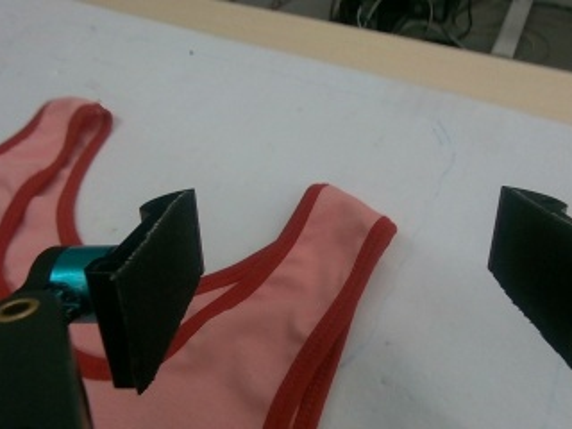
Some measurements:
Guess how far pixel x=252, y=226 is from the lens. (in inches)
8.3 in
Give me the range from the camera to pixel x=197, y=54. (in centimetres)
31.7 cm
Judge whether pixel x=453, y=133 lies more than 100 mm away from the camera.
yes
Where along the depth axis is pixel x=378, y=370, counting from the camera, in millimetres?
159 mm
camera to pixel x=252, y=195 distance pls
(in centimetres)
22.2 cm
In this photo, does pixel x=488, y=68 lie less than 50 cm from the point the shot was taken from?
yes
